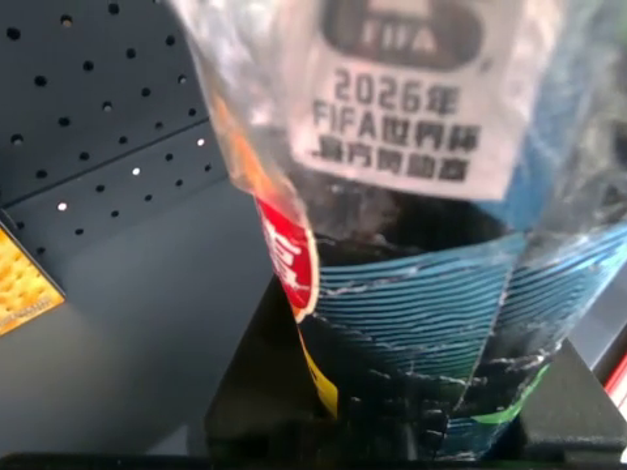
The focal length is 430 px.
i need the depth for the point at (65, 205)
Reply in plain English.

Looks like 254 mm.

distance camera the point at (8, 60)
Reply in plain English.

Roughly 201 mm.

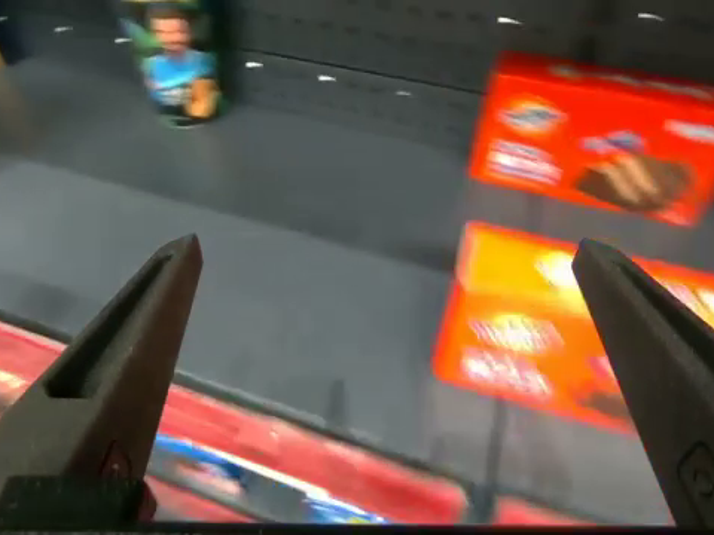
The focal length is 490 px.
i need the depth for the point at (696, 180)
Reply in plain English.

Looks like 373 mm.

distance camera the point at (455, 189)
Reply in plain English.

Roughly 423 mm.

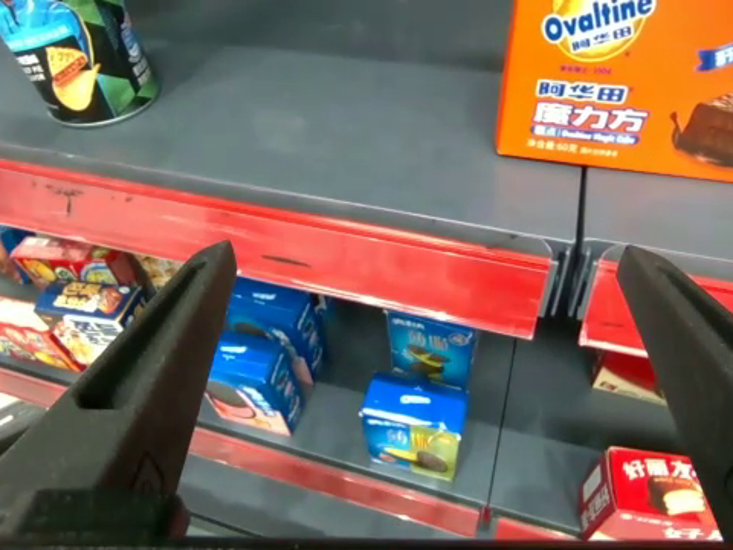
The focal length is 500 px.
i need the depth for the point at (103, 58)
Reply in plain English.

Looks like 285 mm.

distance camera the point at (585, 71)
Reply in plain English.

Roughly 211 mm.

